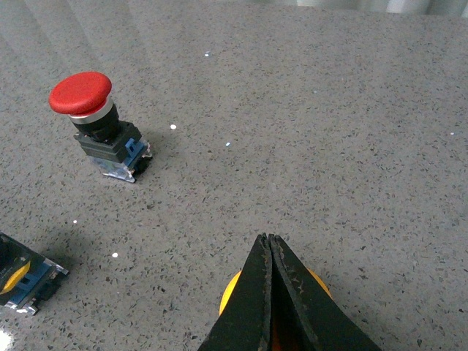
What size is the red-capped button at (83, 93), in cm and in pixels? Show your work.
Actual span ≈ 3.5 cm
Endpoints: (50, 93), (109, 93)
Span in pixels = 109 - 50 = 59 px
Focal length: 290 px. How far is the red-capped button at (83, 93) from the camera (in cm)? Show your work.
Distance = focal length · actual span / span in pixels = 290 · 3.5 / 59 = 17.2 cm
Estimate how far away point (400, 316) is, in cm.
15.6
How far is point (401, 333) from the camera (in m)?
0.151
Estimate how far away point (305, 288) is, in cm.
7.2
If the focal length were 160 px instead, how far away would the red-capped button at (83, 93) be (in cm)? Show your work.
Distance = focal length · actual span / span in pixels = 160 · 3.5 / 59 = 9.5 cm
